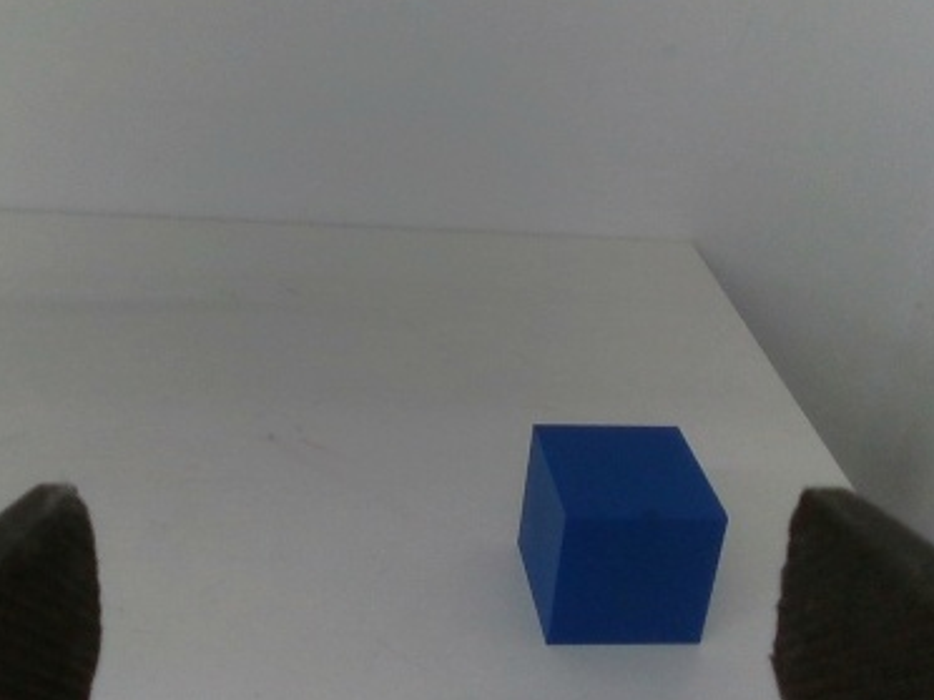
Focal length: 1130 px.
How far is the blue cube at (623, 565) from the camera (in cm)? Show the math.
True span: about 6.8 cm
Opposite edges: (623, 425), (623, 643)
Span in the image = 643 - 425 = 218 px
Depth = focal length * true span / span in the image = 1130 * 6.8 / 218 = 35.2 cm
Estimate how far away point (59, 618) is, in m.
0.105
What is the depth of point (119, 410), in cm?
47.0
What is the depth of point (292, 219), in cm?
65.7
